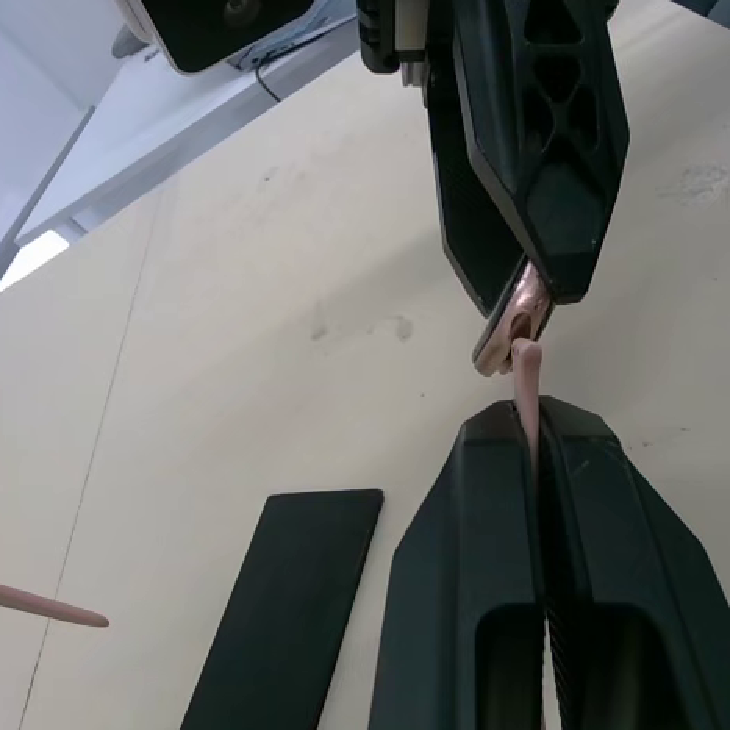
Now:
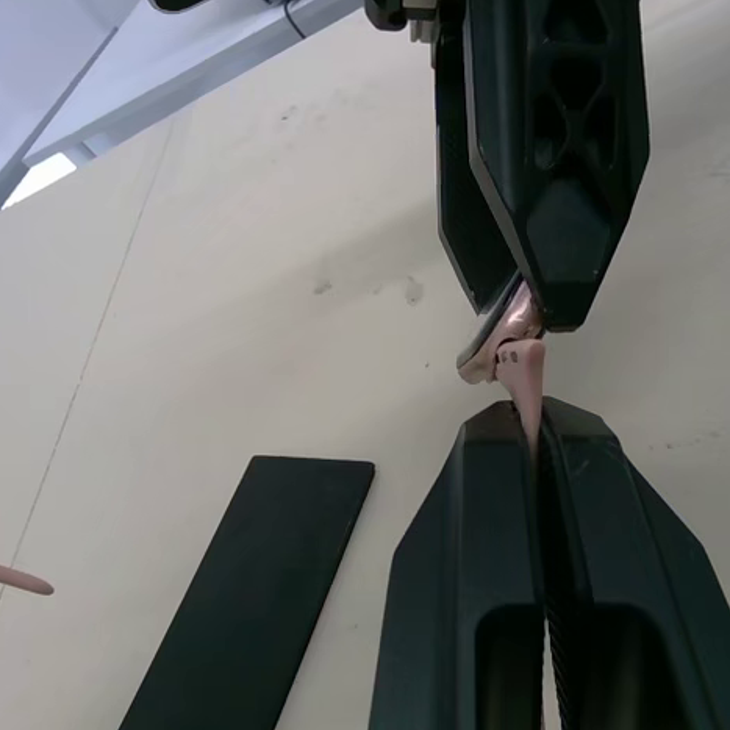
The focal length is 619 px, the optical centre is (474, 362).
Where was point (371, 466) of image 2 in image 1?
[379, 493]
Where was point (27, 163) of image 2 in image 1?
[19, 243]
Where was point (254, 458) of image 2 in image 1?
[269, 498]
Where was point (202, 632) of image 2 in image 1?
[237, 660]
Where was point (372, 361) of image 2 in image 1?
[371, 397]
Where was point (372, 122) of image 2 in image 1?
[350, 176]
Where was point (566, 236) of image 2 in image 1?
moved
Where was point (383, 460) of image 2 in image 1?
[389, 487]
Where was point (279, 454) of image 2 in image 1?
[292, 491]
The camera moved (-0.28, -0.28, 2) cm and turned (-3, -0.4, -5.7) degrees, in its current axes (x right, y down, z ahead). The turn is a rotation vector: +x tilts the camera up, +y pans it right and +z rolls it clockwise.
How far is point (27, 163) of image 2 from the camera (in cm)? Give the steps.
In image 1: (19, 243)
Lens distortion: small
With the camera's turn undone = (19, 243) rotated by (3, 0.4, 5.7) degrees = (35, 165)
Parallax in x = 35 - 27 = 8 px, too small to triangulate
Depth by eye ≈ 91.2 cm
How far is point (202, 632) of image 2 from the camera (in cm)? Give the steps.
In image 1: (237, 660)
Lens distortion: small
With the camera's turn undone = (237, 660) rotated by (3, 0.4, 5.7) degrees = (221, 596)
Parallax in y = 596 - 632 = -36 px
Pixels from centre = 596 - 362 = 234 px
Depth = (focal length * move down - pixels from centre * move ahead) / parallax = (619 * (-0.28) - 234 * 2) / (-36) = (-173.32 - 468) / (-36) = -641.32 / (-36) = 17.8 cm
